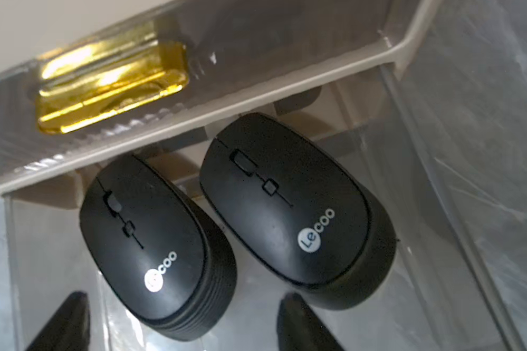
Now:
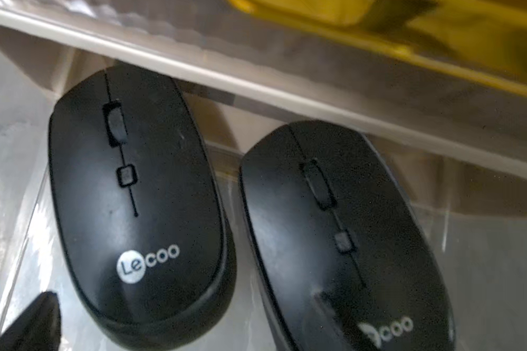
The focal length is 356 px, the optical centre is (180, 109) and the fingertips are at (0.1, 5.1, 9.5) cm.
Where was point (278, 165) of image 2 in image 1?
[217, 166]
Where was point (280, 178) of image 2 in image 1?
[221, 173]
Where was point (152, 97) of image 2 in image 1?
[126, 174]
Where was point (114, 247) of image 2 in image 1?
[140, 275]
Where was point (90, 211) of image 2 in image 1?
[119, 262]
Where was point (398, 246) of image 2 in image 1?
[307, 169]
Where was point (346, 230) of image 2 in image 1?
[269, 178]
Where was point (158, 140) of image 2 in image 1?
[138, 197]
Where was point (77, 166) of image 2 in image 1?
[102, 241]
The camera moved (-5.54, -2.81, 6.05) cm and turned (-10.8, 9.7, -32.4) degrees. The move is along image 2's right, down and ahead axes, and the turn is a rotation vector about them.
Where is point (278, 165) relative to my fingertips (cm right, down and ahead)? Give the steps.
Same point in image 1: (217, 166)
Lens distortion: small
Without the rotation = (217, 166) rotated by (10.8, -9.7, 32.4) degrees = (142, 96)
Parallax in x = 142 - 278 = -136 px
Pixels from centre = 142 - 180 = -38 px
Depth = (focal length * move right - pixels from centre * move ahead) / parallax = (356 * (-5.54) - (-38) * 6.05) / (-136) = (-1972.24 - (-229.9)) / (-136) = -1742.34 / (-136) = 12.8 cm
Right of the camera = (x - centre x) * depth / focal length = (278 - 180) * 12.8 / 356 = 3.5 cm
Down from the camera = (y - centre y) * depth / focal length = (165 - 109) * 12.8 / 356 = 2.0 cm
From the fingertips = (right, down, depth) - fingertips = (3.5, 2.0, 12.8) - (0.1, 5.1, 9.5) = (3.4, -3.1, 3.3) cm
Between the fingers? no
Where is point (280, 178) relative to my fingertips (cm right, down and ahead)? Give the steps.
Same point in image 1: (221, 173)
Lens distortion: small
Without the rotation = (221, 173) rotated by (10.8, -9.7, 32.4) degrees = (142, 104)
Parallax in x = 142 - 280 = -138 px
Pixels from centre = 142 - 180 = -38 px
Depth = (focal length * move right - pixels from centre * move ahead) / parallax = (356 * (-5.54) - (-38) * 6.05) / (-138) = (-1972.24 - (-229.9)) / (-138) = -1742.34 / (-138) = 12.6 cm
Right of the camera ≈ 3.6 cm
Down from the camera ≈ 2.3 cm
From the fingertips = (right, down, depth) - fingertips = (3.6, 2.3, 12.6) - (0.1, 5.1, 9.5) = (3.5, -2.8, 3.1) cm
Between the fingers? no
